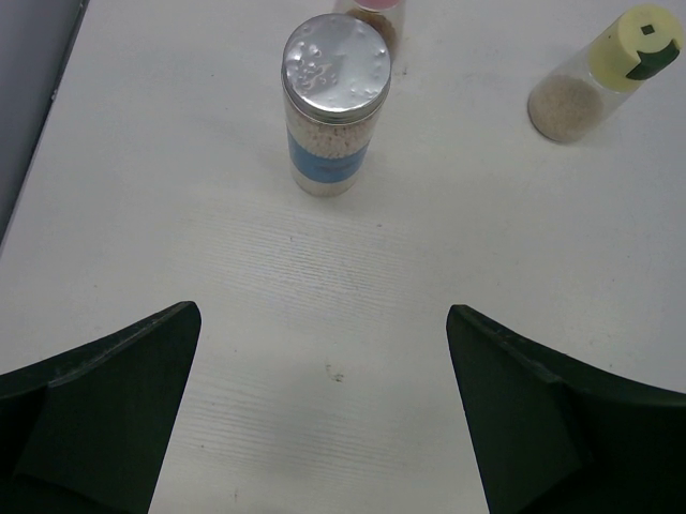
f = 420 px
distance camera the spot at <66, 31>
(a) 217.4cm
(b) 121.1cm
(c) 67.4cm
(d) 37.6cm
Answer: d
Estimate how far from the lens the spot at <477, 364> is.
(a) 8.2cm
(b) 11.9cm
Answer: b
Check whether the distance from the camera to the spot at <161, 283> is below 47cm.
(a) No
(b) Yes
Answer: b
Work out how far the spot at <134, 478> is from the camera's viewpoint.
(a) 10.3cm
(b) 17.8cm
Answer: a
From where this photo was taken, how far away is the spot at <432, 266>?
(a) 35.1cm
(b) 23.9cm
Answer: a
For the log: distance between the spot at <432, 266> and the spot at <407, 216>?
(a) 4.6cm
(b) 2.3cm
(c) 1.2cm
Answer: a
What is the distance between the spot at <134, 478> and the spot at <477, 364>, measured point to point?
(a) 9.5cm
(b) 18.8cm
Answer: a
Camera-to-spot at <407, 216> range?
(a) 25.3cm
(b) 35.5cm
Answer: b
